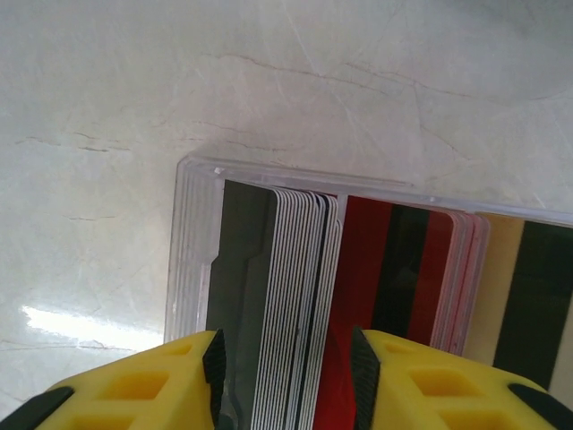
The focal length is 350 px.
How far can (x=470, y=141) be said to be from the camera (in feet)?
0.489

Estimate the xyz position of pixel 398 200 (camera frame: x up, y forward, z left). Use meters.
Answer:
(0.007, 0.149, -0.049)

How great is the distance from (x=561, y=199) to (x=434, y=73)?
84mm

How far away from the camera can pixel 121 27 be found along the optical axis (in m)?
0.126

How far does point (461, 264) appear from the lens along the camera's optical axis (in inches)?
3.76

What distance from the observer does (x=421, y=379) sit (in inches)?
2.77

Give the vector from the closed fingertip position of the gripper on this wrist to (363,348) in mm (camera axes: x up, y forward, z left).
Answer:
(5, -12, -17)

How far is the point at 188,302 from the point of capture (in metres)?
0.146

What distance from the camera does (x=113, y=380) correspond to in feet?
0.220

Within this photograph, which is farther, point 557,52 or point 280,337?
point 557,52

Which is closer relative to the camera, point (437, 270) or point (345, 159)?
point (437, 270)

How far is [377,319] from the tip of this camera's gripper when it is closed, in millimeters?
25

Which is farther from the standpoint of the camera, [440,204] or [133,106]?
[440,204]

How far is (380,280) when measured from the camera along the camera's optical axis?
0.093 m

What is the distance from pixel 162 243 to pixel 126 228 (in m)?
0.015

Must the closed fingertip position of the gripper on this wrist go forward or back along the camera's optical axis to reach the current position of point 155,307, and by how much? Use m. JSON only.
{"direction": "forward", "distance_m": 0.051}

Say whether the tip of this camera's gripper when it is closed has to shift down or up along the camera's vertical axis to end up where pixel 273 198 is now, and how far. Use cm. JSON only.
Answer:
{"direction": "up", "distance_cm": 3.9}

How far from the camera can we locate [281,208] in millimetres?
85

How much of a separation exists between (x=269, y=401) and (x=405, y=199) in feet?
0.320

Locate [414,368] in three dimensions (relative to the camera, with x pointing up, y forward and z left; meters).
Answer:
(-0.030, 0.070, -0.026)

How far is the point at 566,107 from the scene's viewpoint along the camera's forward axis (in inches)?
5.98

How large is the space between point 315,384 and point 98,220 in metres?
0.101

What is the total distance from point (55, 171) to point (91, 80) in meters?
0.037

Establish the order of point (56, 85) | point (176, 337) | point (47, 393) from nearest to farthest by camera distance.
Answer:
1. point (47, 393)
2. point (56, 85)
3. point (176, 337)

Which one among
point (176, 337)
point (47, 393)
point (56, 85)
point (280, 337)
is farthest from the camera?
point (176, 337)

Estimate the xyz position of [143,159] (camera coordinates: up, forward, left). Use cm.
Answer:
(2.2, 13.5, 5.3)

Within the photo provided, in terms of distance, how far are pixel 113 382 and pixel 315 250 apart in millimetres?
51
